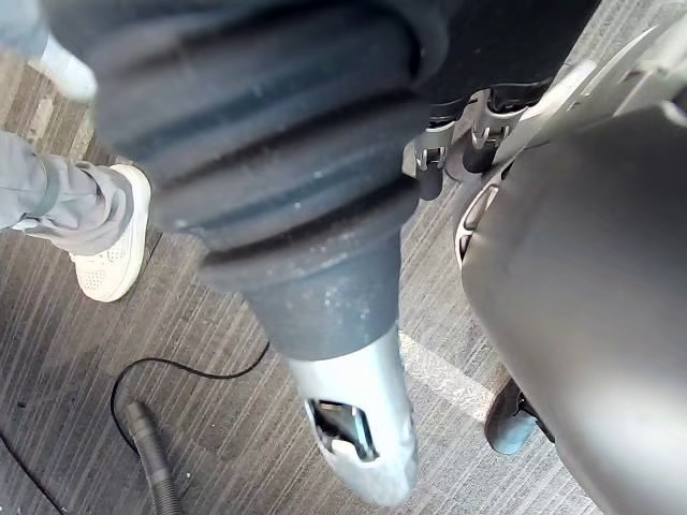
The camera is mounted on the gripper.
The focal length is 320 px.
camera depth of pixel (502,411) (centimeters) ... 53
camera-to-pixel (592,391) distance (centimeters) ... 14
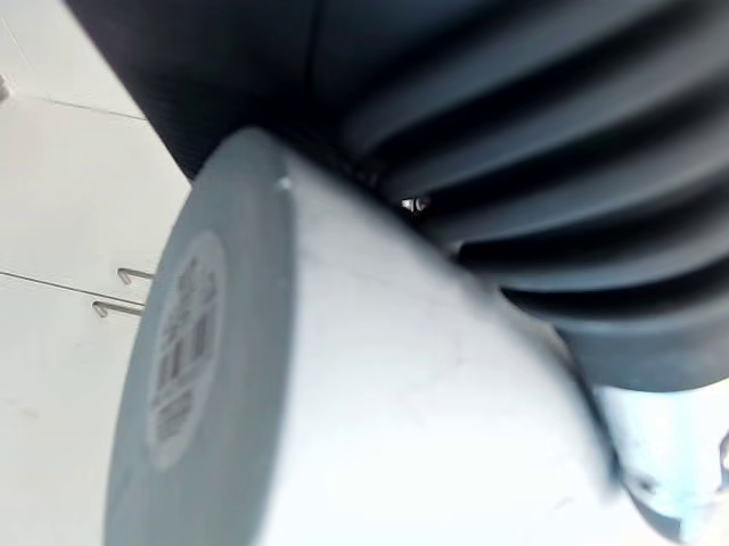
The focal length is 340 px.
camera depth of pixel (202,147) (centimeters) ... 7
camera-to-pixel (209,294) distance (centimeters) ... 7
